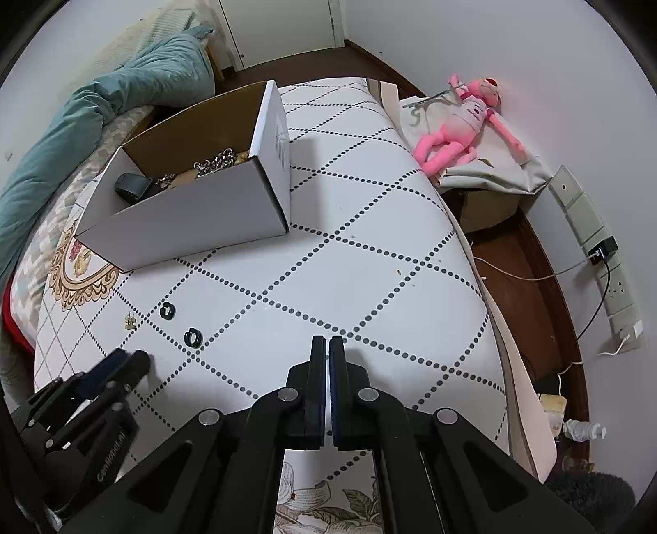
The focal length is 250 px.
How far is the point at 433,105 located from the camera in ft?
1.884

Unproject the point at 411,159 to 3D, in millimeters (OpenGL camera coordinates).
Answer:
(74, 105, -196)

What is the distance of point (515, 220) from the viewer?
0.584m

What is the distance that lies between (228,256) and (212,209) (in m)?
0.045

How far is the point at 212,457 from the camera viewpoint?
5.0cm

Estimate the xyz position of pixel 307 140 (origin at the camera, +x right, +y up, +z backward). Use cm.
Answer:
(-1.8, 13.5, -21.9)

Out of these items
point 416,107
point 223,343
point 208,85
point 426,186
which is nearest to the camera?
point 223,343

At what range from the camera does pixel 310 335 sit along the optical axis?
0.481 feet

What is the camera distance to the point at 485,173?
41.8cm

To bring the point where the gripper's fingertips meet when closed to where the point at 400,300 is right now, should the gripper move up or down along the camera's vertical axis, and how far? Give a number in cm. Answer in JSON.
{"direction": "up", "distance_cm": 2.4}

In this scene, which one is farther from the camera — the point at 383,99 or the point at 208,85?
the point at 208,85

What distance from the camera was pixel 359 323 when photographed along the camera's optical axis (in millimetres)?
145

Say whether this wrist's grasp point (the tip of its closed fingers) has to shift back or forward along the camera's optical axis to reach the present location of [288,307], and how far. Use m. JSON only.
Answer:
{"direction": "forward", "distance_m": 0.026}

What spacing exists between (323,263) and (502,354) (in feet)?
0.461

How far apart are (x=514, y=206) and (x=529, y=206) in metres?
0.059

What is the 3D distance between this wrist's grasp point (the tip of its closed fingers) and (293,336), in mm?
28

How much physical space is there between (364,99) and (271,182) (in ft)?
0.680

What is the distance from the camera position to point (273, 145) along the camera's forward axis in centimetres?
14.4

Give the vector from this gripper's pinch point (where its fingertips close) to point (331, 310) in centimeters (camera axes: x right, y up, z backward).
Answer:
(0.2, 1.8, -2.2)

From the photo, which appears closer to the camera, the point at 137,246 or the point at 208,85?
the point at 137,246

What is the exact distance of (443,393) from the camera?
12.2 centimetres

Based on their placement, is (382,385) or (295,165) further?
(295,165)

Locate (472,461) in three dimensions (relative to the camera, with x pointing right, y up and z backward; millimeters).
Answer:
(41, -51, -49)

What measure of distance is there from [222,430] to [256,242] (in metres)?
0.139

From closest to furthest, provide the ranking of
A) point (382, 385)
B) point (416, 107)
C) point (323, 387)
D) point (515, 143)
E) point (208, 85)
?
point (323, 387)
point (382, 385)
point (515, 143)
point (416, 107)
point (208, 85)

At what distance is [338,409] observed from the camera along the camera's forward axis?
75mm

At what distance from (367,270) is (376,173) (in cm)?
8.6
